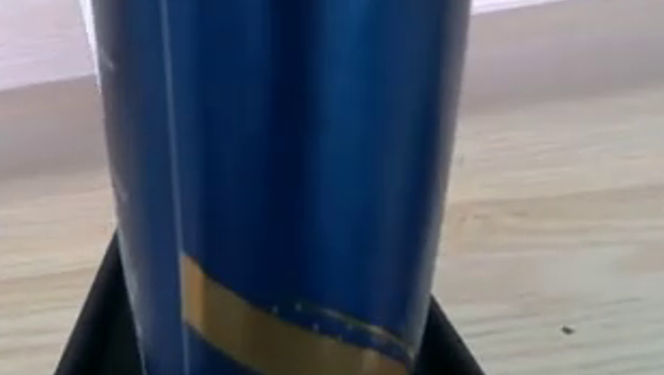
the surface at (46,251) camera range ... 32 cm
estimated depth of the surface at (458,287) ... 28 cm
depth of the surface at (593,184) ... 34 cm
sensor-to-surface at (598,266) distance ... 29 cm
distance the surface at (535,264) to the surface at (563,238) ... 2 cm
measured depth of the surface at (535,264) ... 29 cm
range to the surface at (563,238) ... 31 cm
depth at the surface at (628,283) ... 28 cm
